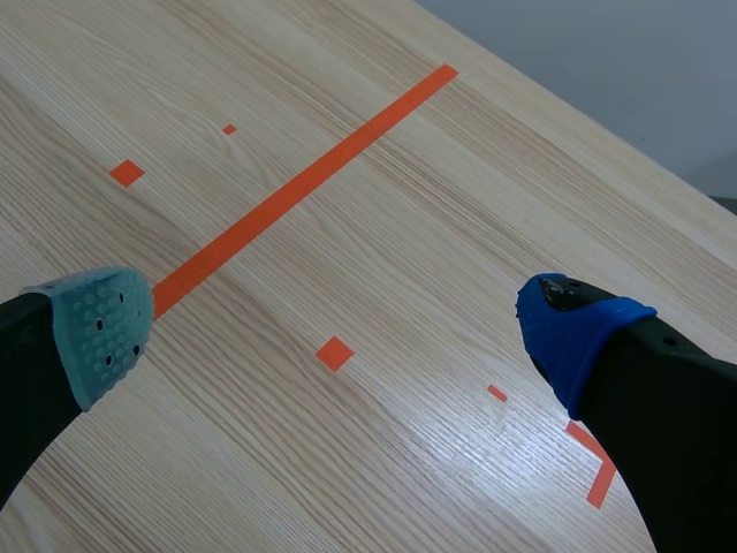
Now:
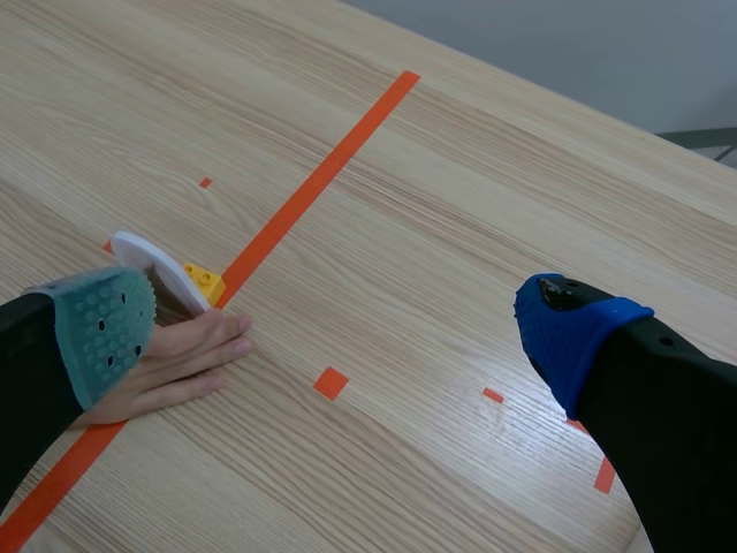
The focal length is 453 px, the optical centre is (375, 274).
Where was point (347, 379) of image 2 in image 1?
[351, 352]
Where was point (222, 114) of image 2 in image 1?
[256, 66]
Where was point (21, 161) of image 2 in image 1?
[31, 68]
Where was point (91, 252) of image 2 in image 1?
[95, 176]
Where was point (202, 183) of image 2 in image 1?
[225, 129]
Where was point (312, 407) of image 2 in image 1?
[312, 375]
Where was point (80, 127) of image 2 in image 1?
[102, 47]
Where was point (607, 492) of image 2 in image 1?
[598, 507]
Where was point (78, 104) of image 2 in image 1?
[104, 24]
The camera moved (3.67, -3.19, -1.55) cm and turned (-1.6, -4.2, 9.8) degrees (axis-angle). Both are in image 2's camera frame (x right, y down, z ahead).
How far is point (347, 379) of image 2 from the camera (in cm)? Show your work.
Same point in image 1: (351, 352)
Lens distortion: small
Without the rotation = (351, 352) rotated by (1.6, 4.2, -9.8) degrees = (397, 339)
Shift in x = 397 − 347 = 50 px
Pixels from centre = 397 − 375 = 22 px
Depth = (focal length × move right − pixels from centre × move ahead) ÷ shift = (453 × 3.67 − 22 × (-1.55)) ÷ 50 = (1662.51 − (-34.1)) ÷ 50 = 1696.61 ÷ 50 = 33.9 cm
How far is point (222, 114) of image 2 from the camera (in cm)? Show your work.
Same point in image 1: (256, 66)
Lens distortion: small
Without the rotation = (256, 66) rotated by (1.6, 4.2, -9.8) degrees = (255, 75)
Shift in y = 75 − 114 = -39 px
Pixels from centre = 75 − 274 = -199 px
Depth = (focal length × move down − pixels from centre × move ahead) ÷ shift = (453 × (-3.19) − (-199) × (-1.55)) ÷ (-39) = (-1445.07 − 308.45) ÷ (-39) = -1753.52 ÷ (-39) = 45.0 cm
